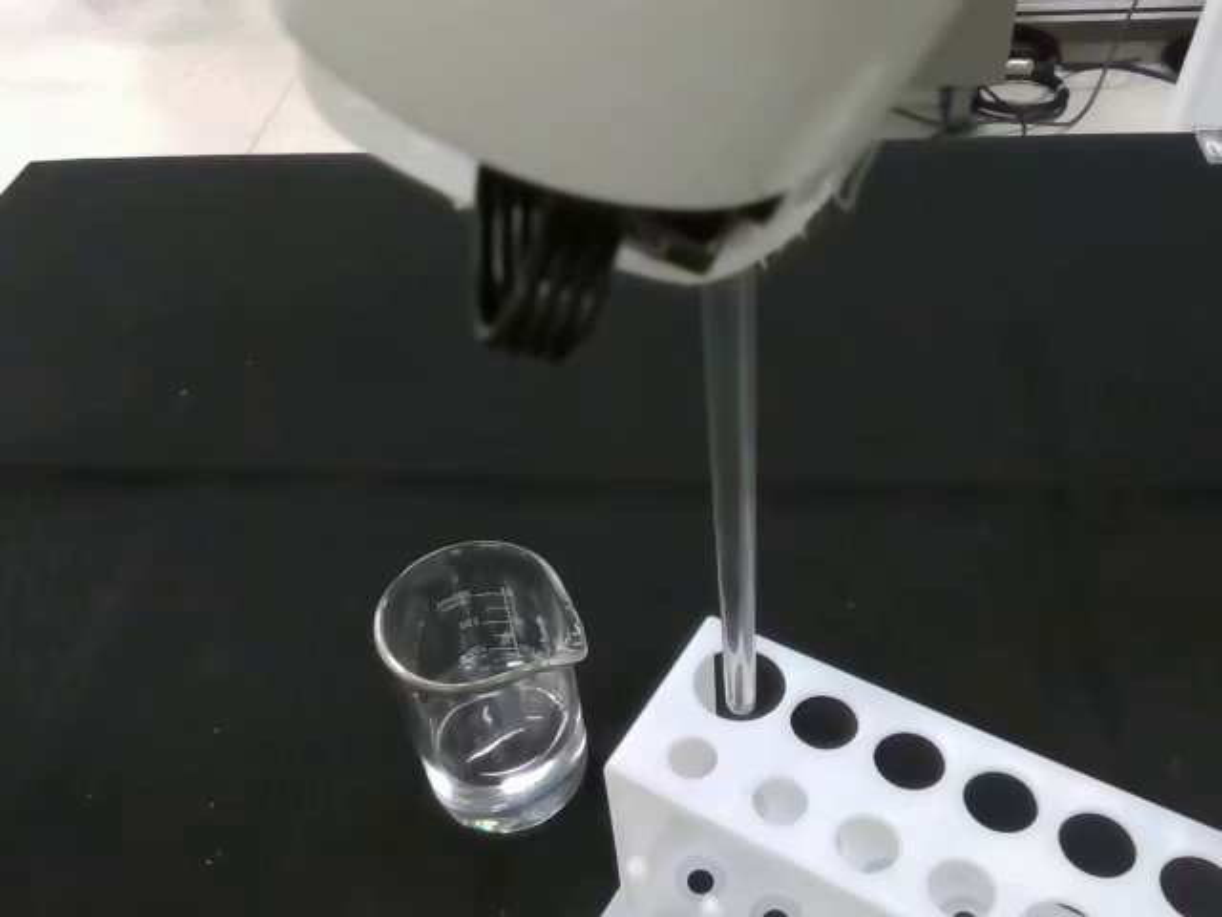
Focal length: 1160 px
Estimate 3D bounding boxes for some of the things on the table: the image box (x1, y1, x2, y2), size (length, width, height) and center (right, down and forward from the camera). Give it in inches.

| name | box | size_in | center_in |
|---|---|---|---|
| glass beaker | [374, 541, 586, 833] | [2.7, 2.6, 3.9] | [-1.8, 3.5, 17.3] |

